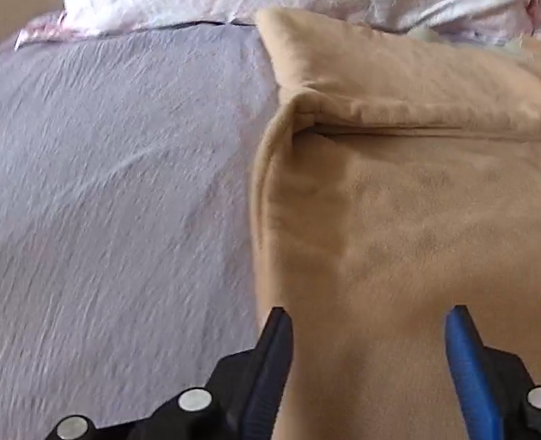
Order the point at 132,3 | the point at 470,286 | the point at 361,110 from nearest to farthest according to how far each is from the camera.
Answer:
the point at 470,286 → the point at 361,110 → the point at 132,3

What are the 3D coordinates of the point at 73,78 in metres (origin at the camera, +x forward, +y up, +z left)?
(0.292, 0.103, 0.155)

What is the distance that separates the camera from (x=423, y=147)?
22.1 cm

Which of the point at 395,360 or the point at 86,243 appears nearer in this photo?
the point at 395,360

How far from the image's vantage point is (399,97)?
0.791ft

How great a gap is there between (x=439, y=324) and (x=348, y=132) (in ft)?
0.395

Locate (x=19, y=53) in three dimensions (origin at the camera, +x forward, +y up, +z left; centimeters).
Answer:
(34.4, 15.3, 25.2)

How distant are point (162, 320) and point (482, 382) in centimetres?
10.7

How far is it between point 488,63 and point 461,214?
0.648 feet

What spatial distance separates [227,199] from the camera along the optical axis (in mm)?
193

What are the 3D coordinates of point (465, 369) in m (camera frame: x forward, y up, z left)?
(0.085, -0.034, -0.042)

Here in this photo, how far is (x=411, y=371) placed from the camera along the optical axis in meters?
0.128

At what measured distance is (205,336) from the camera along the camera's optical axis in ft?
0.466

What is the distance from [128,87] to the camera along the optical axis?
277mm

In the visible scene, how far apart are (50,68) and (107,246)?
0.226m

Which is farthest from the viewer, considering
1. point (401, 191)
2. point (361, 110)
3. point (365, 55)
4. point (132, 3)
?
point (132, 3)

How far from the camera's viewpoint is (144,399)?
0.125 m

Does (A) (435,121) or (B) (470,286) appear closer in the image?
(B) (470,286)

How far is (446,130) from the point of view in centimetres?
23.1

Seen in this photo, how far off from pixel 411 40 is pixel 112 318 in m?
0.300

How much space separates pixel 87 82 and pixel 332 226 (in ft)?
0.724

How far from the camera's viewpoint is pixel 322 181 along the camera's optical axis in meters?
0.197
